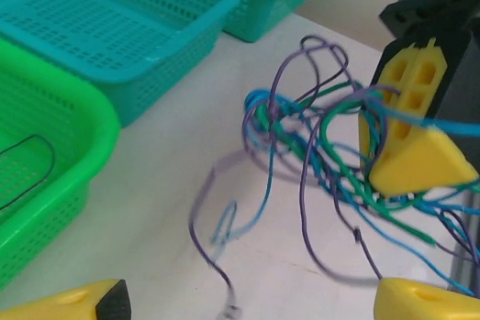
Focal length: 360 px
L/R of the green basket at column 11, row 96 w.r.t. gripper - Left
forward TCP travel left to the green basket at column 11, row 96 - 246 mm
